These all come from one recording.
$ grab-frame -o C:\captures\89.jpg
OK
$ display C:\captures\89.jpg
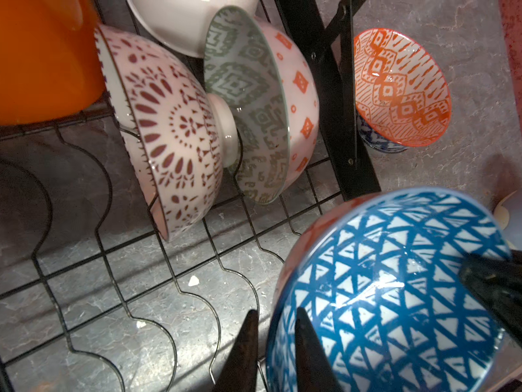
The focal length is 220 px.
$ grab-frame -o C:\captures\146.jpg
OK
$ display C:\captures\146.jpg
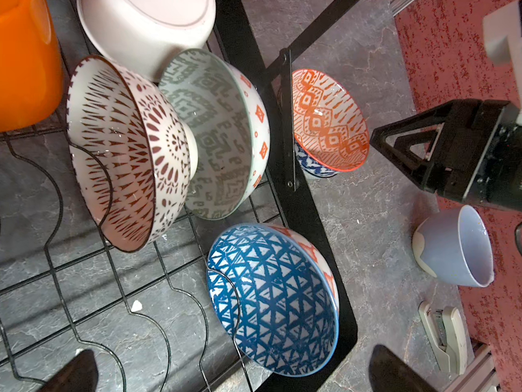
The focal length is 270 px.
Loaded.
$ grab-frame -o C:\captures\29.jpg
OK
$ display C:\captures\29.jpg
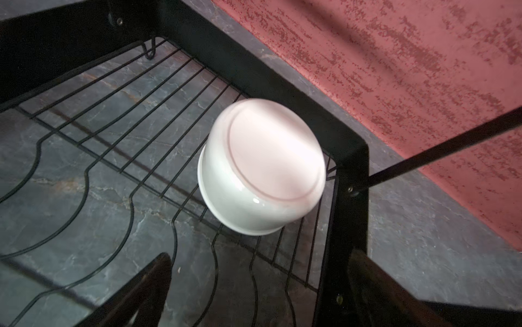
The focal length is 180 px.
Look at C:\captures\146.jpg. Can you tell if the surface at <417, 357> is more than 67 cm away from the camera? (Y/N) N
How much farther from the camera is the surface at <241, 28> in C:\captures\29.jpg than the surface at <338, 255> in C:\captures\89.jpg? 22 cm
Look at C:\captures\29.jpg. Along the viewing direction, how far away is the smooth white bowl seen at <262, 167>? 13 cm
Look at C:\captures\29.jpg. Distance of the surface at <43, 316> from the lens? 11 cm
